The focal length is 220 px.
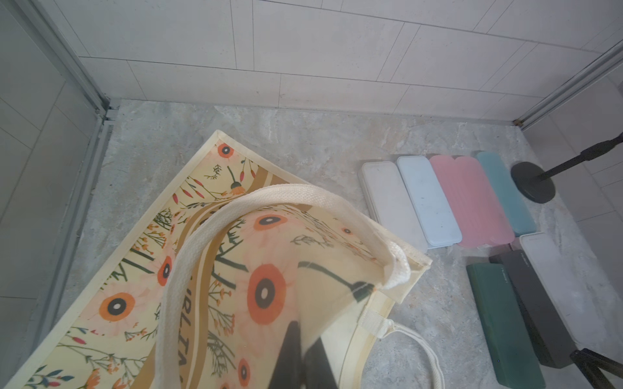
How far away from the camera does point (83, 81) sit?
424mm

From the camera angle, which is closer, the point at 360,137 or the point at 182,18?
the point at 182,18

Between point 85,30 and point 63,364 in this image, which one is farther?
point 85,30

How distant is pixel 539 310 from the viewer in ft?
1.43

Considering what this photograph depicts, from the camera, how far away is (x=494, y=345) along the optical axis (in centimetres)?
39.6

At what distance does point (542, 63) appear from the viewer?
1.767ft

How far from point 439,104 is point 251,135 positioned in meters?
0.53

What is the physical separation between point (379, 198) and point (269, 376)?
407 mm

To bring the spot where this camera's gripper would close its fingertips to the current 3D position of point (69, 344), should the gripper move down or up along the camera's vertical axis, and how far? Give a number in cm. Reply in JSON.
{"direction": "down", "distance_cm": 12.7}

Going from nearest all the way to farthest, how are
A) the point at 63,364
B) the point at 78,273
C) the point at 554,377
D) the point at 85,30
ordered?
the point at 63,364
the point at 78,273
the point at 85,30
the point at 554,377

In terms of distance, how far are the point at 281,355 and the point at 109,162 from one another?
0.50 meters

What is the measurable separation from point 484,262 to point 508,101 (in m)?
0.48

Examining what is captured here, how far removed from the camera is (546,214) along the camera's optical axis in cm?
55.6

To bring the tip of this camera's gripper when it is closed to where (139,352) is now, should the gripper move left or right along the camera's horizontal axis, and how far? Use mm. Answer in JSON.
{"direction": "left", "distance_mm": 229}

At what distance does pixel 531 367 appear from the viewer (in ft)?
1.28

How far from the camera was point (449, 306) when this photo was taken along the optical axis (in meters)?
0.42

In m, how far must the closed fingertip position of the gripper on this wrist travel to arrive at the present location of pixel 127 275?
0.37

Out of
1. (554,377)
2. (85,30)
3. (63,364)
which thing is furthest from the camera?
(554,377)

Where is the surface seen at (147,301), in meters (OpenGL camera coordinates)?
(-0.234, -0.137, -0.327)

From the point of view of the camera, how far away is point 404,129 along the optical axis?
0.58m

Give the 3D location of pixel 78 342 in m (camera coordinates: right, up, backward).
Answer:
(-0.306, -0.176, -0.294)

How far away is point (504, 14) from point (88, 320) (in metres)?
0.88

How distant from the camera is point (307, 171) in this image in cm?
47.5

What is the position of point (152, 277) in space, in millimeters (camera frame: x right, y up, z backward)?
(-236, -108, -340)

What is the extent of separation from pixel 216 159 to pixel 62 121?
0.28 metres

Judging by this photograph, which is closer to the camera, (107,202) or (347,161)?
(107,202)

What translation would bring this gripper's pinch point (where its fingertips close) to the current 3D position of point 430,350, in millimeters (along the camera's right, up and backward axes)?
(224, -190, -284)
